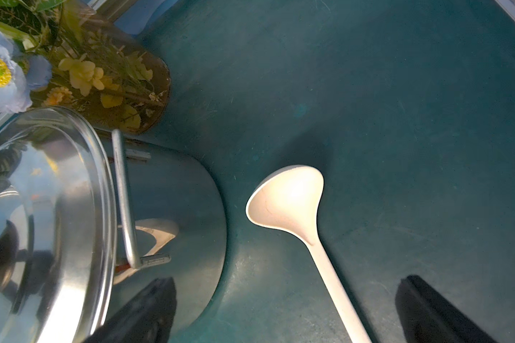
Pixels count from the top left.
Q: How far ahead of the fingertips is the spoon at (285, 199), measured along the gripper's pointing direction? Round it. Reply in plain English.
A: Approx. 16 cm.
